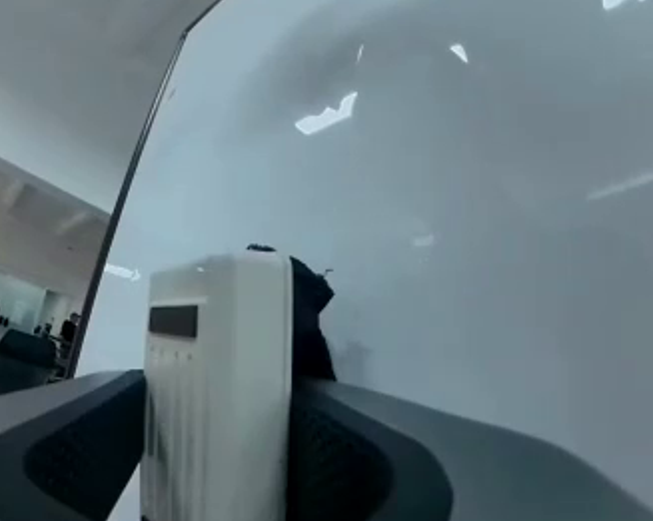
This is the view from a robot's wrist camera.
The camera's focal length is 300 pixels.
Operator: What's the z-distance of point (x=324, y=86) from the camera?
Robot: 20.3 cm
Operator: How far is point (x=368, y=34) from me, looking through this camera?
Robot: 19.7 cm
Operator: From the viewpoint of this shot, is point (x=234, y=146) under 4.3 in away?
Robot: no
